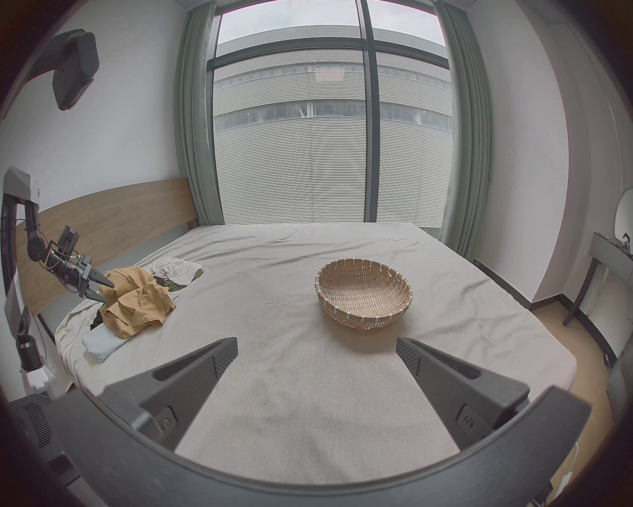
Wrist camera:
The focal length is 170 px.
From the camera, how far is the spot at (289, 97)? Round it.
About 44 in

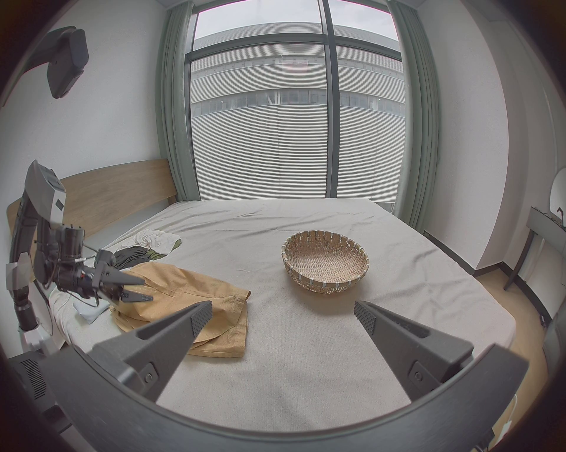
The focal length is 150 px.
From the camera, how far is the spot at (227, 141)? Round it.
About 52 in

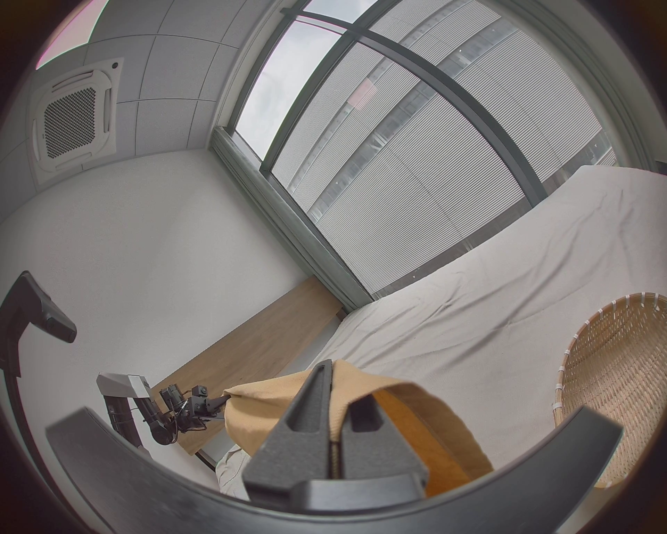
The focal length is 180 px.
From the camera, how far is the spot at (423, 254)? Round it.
About 46 in

